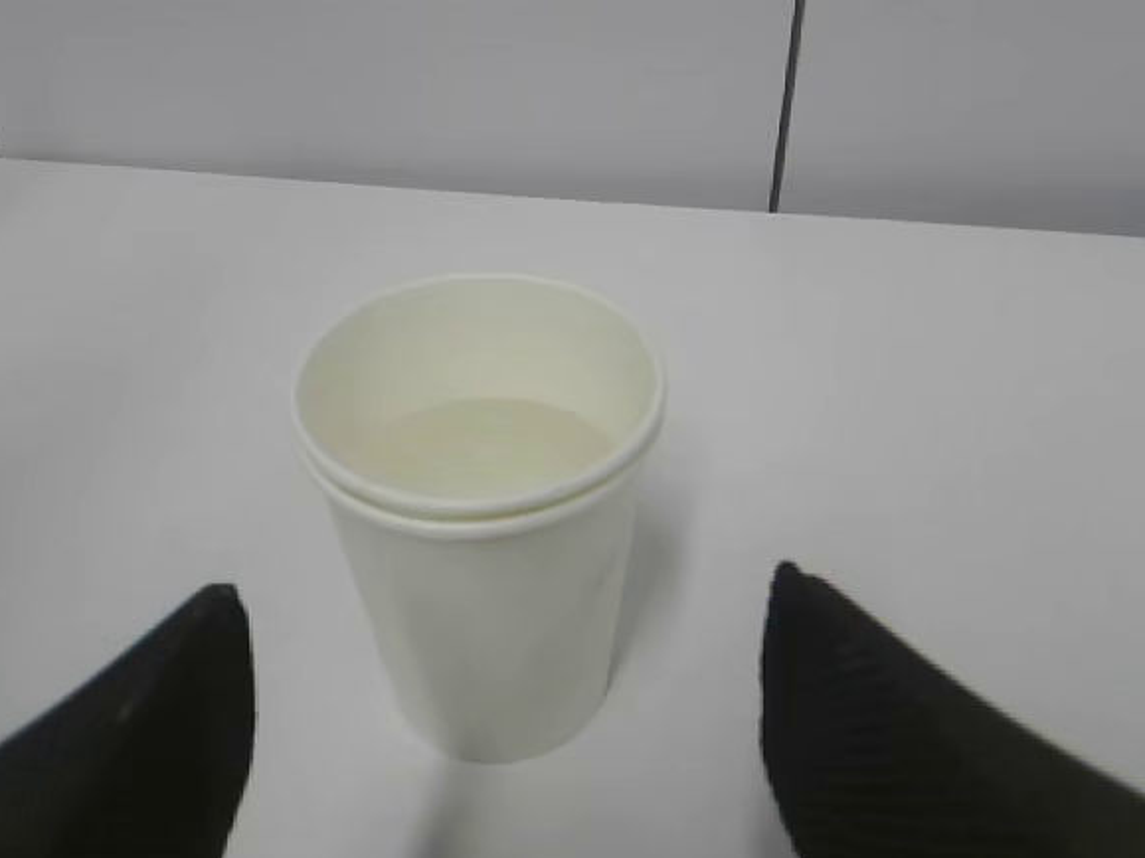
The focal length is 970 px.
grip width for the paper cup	6.2 centimeters.
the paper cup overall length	10.2 centimeters.
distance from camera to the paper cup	21.8 centimeters.
